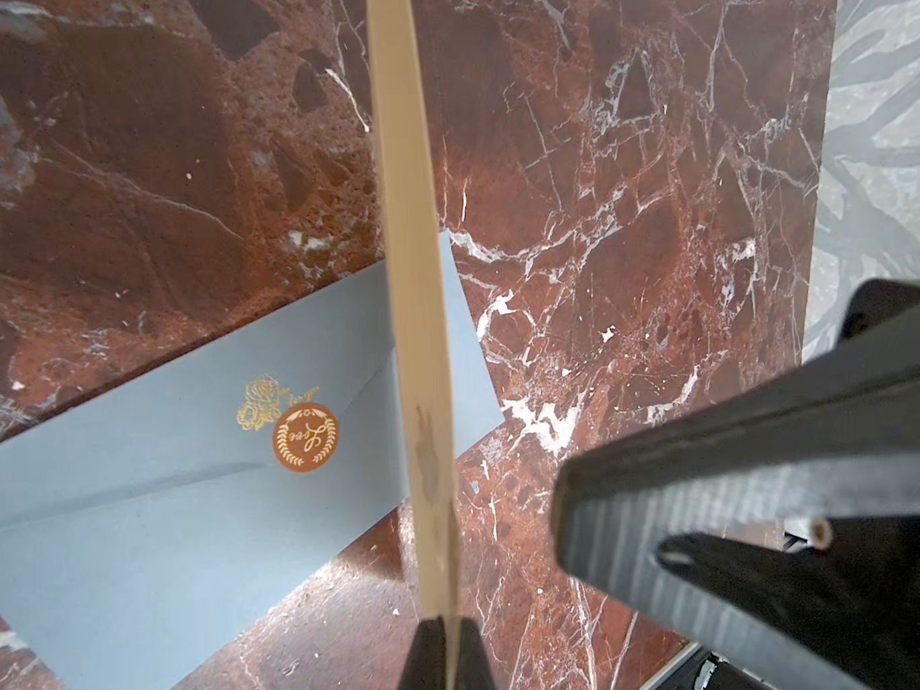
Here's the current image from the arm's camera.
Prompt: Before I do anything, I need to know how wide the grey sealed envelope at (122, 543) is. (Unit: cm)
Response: 11.0

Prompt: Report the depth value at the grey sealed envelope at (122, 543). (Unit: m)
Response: 0.168

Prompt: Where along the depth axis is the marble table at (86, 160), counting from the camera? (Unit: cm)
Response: 15.0

